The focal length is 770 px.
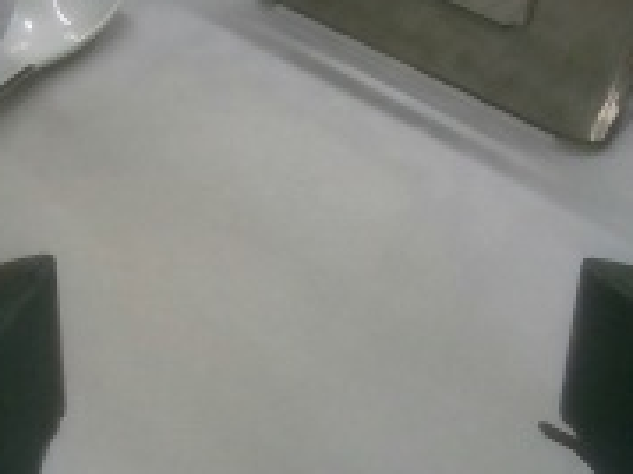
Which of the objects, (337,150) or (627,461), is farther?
(337,150)

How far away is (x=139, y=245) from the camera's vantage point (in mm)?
224

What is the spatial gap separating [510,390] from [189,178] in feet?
0.376

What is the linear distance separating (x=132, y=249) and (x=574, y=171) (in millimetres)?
140

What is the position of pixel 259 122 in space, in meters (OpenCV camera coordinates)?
(-0.020, -0.039, 0.261)

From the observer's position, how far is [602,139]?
25.3cm

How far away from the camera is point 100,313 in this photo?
0.679ft

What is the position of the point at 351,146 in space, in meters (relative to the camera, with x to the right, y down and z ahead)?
(0.011, -0.029, 0.255)

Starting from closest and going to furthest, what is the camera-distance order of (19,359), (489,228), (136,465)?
(19,359), (136,465), (489,228)

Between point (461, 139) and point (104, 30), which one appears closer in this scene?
point (461, 139)

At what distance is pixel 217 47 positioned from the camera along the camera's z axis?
28.8cm

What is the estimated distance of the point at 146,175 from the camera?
0.243m

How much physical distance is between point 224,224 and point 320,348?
0.051 metres

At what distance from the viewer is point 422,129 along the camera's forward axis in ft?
0.860

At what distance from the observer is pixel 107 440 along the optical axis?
0.598 ft

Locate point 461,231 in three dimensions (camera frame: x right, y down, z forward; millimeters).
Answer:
(42, -1, 232)

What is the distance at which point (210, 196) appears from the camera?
238mm

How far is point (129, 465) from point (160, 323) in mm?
41

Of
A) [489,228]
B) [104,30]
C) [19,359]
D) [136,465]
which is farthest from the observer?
[104,30]

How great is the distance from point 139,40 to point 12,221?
0.098m

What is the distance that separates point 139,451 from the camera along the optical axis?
18.1 centimetres

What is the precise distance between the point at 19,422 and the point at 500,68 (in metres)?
0.210

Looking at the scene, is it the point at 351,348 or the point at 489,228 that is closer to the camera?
the point at 351,348
